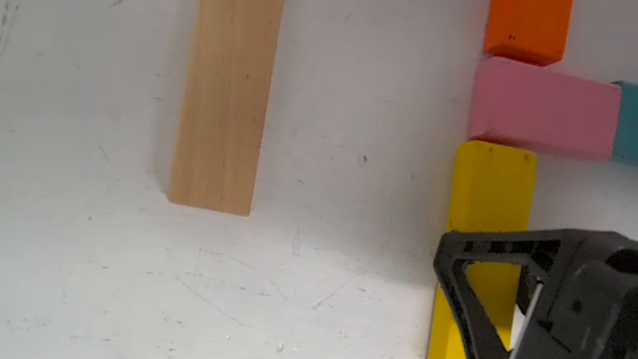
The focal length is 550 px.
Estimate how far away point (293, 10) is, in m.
0.20
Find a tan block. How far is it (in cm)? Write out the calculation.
Location: (228, 69)
Edge pixels: (189, 65), (271, 77)
Size in the image = √((271 − 189)² + (77 − 65)²) = 83 px
Real size ≈ 2.8 cm
Distance from the camera = focal length × real size ÷ size in the image = 550 × 2.8 ÷ 83 = 18.6 cm
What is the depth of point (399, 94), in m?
0.22
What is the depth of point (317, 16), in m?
0.21
